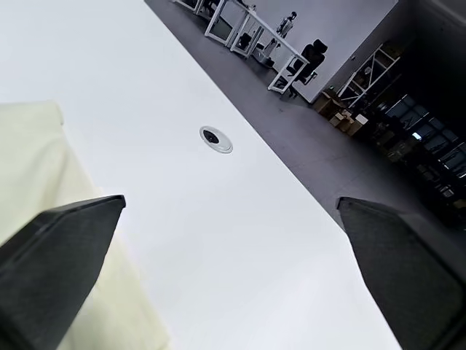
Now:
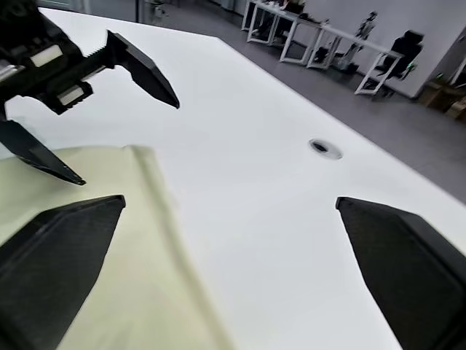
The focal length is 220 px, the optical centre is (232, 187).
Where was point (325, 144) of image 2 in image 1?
[216, 135]
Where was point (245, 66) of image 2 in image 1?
[145, 21]
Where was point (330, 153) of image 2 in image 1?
[220, 145]
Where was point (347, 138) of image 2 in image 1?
[241, 131]
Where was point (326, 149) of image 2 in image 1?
[216, 140]
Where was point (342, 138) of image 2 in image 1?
[236, 131]
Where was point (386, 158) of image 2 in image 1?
[272, 157]
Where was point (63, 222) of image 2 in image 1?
on the gripper
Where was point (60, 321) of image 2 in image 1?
on the gripper
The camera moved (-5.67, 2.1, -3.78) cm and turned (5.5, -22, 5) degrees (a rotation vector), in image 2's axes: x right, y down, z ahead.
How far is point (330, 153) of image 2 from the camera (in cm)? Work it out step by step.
In image 1: (220, 145)
Lens distortion: small
Corrected for the turn = (220, 145) rotated by (-5.5, 22, -5) degrees = (304, 163)
Shift in x = 304 - 330 = -26 px
Pixels from centre = 304 - 232 = 72 px
Depth = (focal length * move right - pixels from centre * move ahead) / shift = (220 * (-5.67) - 72 * (-3.78)) / (-26) = (-1247.4 - (-272.16)) / (-26) = -975.24 / (-26) = 37.5 cm
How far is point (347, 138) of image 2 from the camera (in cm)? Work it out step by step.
In image 1: (241, 131)
Lens distortion: small
Corrected for the turn = (241, 131) rotated by (-5.5, 22, -5) degrees = (326, 145)
Shift in x = 326 - 347 = -21 px
Pixels from centre = 326 - 232 = 94 px
Depth = (focal length * move right - pixels from centre * move ahead) / shift = (220 * (-5.67) - 94 * (-3.78)) / (-21) = (-1247.4 - (-355.32)) / (-21) = -892.08 / (-21) = 42.5 cm
